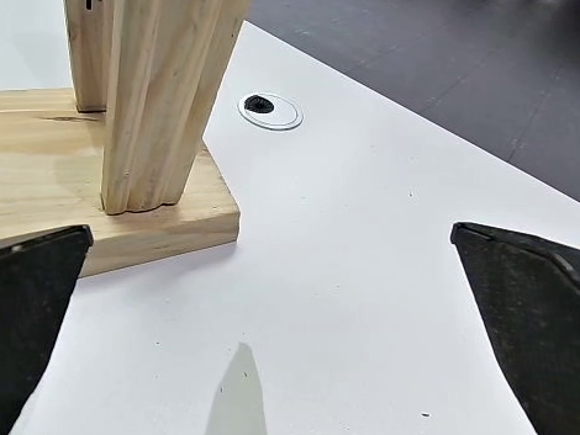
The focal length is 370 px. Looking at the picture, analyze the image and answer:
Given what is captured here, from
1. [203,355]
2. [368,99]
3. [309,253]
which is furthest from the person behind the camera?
[368,99]

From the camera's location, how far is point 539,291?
0.071 m

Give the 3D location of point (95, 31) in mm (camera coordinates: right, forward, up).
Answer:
(-110, 205, 106)

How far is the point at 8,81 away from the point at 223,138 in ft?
0.568

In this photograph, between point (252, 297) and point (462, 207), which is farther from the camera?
point (462, 207)

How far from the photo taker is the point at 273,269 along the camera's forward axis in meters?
0.219

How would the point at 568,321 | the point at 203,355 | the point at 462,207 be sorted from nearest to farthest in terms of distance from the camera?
the point at 568,321 < the point at 203,355 < the point at 462,207

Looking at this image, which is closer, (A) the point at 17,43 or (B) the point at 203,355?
(B) the point at 203,355

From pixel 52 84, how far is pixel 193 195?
0.184 metres

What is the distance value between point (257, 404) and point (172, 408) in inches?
1.44

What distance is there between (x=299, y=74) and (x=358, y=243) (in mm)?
227

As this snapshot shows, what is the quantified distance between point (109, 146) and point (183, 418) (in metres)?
0.121

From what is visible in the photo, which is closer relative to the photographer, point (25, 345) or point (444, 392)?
point (25, 345)

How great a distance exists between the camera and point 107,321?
17.4 cm

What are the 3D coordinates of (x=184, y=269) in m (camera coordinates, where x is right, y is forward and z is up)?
(-0.058, 0.204, -0.029)

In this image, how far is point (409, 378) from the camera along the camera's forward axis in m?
0.192

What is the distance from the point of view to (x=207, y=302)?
0.635 feet

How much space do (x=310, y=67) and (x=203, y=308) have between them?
317 millimetres

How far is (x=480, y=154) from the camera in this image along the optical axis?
0.361 m

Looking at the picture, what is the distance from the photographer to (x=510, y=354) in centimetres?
7.9

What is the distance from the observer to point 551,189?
1.136 ft

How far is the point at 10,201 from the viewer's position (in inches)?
6.89

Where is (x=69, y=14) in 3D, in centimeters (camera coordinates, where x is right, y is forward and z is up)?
(-12.0, 19.5, 11.1)
